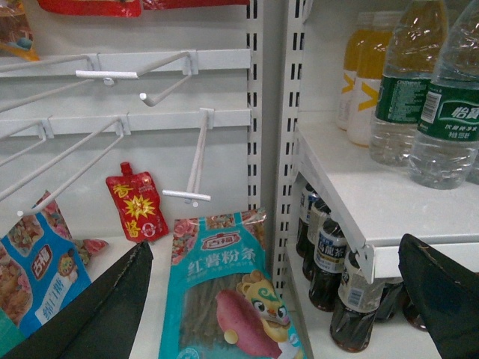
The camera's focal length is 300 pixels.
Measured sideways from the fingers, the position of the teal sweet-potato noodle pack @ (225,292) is 4 centimeters left.
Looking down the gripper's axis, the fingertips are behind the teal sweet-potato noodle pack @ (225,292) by 24 centimeters.
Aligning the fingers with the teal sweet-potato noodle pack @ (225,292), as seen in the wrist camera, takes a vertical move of 30 centimeters down.
